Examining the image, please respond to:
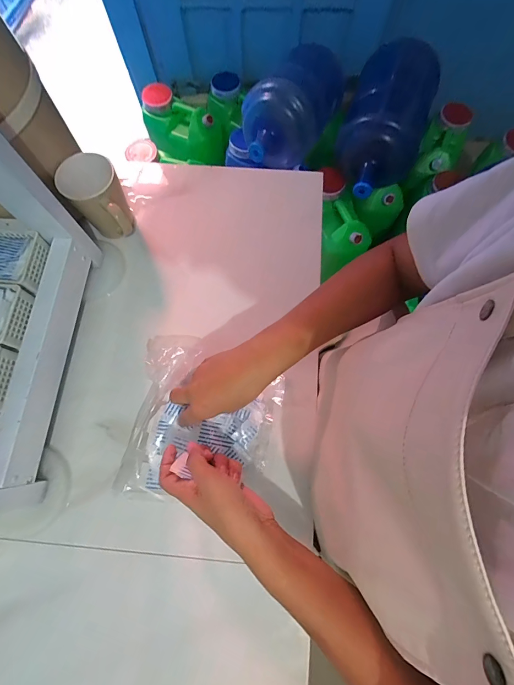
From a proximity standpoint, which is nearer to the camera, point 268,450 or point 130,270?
point 268,450

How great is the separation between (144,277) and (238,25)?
4.329 feet

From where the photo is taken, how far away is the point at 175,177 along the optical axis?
54.5cm

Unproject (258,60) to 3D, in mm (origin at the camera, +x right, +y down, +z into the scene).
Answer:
(6, -1226, 1370)

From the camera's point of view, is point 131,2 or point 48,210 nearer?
point 48,210

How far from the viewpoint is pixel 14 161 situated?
1.069 feet

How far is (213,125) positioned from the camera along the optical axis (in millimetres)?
1283

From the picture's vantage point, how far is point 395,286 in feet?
1.16

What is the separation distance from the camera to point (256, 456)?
0.42 m

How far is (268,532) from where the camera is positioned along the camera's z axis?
0.938 ft

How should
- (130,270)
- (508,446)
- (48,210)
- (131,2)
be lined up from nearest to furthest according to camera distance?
(508,446)
(48,210)
(130,270)
(131,2)

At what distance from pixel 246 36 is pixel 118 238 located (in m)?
1.30

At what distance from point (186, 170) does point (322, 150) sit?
2.402 ft

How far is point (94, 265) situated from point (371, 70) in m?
1.13

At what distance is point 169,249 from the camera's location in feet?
1.69

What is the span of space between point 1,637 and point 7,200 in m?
0.50

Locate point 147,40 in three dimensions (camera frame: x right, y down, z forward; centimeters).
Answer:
(-42.7, -118.2, 123.3)

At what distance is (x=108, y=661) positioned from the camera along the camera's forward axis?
35.9cm

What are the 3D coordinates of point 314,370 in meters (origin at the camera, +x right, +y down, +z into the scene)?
(0.082, 0.040, 0.450)

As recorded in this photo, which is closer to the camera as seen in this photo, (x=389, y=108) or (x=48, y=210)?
(x=48, y=210)

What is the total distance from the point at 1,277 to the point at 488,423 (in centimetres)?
51.2

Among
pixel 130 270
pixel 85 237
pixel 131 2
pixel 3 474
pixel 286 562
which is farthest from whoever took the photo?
pixel 131 2

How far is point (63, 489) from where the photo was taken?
15.96 inches
